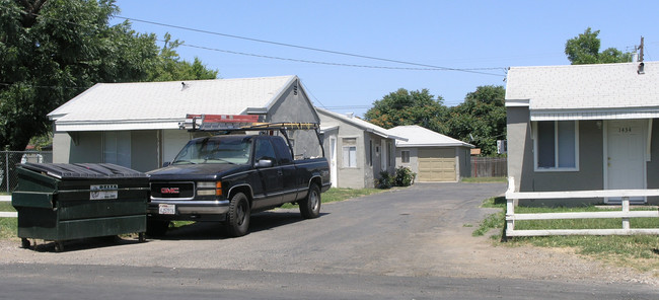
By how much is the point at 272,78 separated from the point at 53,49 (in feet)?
33.0

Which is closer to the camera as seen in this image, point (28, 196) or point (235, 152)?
point (28, 196)

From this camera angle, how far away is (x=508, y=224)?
9.98 m

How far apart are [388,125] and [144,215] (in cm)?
4706

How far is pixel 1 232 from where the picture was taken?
1152 cm

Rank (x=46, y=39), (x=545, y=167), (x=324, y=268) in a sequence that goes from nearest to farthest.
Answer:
(x=324, y=268) → (x=545, y=167) → (x=46, y=39)

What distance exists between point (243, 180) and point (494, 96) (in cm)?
4405

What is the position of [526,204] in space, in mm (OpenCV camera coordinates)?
(4924, 1354, 15289)

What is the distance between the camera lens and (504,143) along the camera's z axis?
97.0ft

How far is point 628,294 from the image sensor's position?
662 cm

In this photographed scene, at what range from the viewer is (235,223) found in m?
11.1

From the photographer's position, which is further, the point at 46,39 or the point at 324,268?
the point at 46,39

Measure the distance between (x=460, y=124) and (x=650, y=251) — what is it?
42.6 metres

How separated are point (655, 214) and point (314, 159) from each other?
24.5 ft

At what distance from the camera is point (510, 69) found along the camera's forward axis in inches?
706

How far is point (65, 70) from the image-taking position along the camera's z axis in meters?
26.2

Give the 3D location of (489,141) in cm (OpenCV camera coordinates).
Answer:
(1282, -69, 4916)

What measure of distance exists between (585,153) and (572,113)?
1.41m

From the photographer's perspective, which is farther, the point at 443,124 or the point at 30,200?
the point at 443,124

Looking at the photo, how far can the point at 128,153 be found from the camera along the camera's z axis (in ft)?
68.8

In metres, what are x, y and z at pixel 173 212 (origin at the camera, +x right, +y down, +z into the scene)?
(-2.77, 1.11, 10.89)

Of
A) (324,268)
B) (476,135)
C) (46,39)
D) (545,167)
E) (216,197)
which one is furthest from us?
(476,135)

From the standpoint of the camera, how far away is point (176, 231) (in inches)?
496
